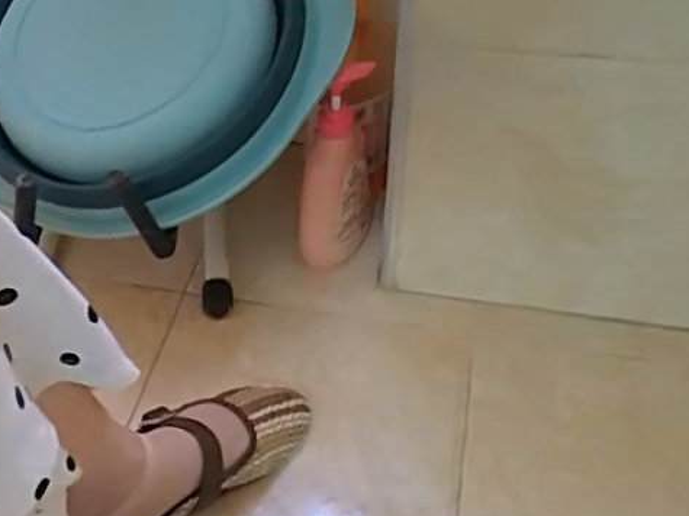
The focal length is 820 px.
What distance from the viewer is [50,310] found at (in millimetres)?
429

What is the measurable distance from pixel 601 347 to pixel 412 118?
0.936 ft

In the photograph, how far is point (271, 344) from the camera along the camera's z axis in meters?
0.802

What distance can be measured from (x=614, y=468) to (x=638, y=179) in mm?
246

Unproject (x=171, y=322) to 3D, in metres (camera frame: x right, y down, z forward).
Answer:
(-0.175, 0.066, 0.816)

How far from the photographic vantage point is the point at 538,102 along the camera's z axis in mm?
694

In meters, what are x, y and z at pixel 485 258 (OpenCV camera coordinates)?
(0.139, 0.001, 0.827)

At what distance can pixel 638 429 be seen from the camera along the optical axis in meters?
0.740

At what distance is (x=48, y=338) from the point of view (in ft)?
1.450

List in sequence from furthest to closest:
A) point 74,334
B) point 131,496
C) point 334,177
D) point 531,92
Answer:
point 334,177, point 531,92, point 131,496, point 74,334

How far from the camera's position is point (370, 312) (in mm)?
842

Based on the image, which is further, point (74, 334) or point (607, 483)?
point (607, 483)

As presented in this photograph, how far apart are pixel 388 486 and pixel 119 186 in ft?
1.123

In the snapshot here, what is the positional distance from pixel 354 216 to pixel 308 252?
0.200 feet

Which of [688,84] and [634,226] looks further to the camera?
[634,226]

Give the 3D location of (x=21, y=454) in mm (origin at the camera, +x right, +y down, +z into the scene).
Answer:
(-160, 98, 394)

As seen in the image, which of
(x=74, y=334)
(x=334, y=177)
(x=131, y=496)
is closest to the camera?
(x=74, y=334)

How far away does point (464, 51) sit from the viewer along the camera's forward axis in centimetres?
69.5

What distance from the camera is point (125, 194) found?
27.18 inches

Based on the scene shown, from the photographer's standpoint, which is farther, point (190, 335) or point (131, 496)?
point (190, 335)

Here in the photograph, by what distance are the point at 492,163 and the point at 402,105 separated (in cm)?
9.9

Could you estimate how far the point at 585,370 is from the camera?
78.5 cm

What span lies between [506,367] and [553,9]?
1.066 feet
